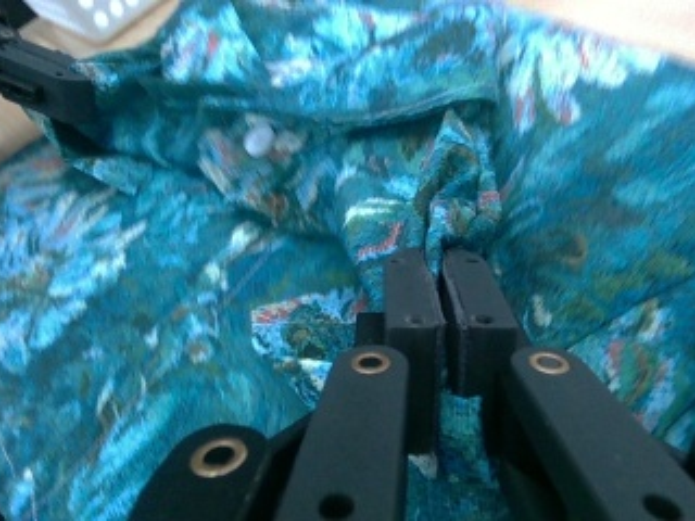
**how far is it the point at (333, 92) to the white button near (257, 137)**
1.5 inches

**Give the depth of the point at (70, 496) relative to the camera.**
5.8 inches

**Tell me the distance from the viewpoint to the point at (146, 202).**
8.7 inches

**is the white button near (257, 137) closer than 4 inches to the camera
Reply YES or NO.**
NO

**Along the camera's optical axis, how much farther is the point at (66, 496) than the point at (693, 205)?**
2.2 inches

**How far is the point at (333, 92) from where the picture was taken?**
7.1 inches

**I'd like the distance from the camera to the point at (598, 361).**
3.5 inches

